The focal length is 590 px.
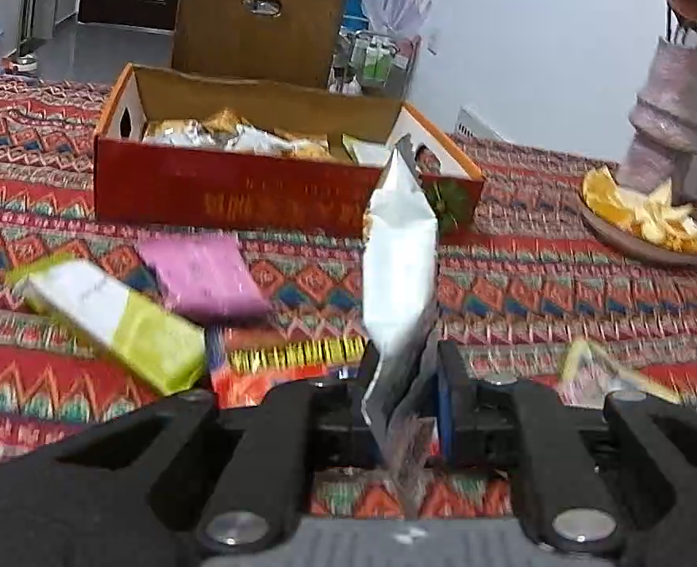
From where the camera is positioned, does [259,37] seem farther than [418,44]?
No

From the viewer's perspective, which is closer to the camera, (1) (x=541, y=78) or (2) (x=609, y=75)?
(2) (x=609, y=75)

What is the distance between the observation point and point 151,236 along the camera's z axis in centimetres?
43.4

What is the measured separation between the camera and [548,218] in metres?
0.639

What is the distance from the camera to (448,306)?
0.443 meters

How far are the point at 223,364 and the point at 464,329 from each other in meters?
0.189

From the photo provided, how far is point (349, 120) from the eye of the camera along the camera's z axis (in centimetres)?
66.3

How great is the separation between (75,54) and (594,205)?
3.691 meters

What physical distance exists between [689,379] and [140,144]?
1.490ft

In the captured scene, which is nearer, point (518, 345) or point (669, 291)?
point (518, 345)

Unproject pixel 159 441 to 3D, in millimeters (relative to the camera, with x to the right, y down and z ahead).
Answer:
(-28, 24, 83)

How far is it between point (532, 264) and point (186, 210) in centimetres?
30.9

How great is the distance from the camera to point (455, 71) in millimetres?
1787

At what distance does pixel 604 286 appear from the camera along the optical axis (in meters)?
0.522

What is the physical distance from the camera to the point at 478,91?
162.4 centimetres

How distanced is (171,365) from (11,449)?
0.097 meters

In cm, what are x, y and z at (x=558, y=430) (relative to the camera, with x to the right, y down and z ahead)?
(3.1, 2.3, 8.4)

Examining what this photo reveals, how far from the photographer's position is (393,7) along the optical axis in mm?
2396

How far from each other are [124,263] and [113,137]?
0.376 feet

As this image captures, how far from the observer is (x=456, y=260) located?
50.6cm

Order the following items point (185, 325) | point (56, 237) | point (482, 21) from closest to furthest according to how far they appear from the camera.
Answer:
point (185, 325), point (56, 237), point (482, 21)

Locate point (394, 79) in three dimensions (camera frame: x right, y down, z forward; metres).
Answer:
(0.165, -0.766, 2.138)

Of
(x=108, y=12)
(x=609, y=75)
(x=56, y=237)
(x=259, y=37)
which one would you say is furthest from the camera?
(x=108, y=12)
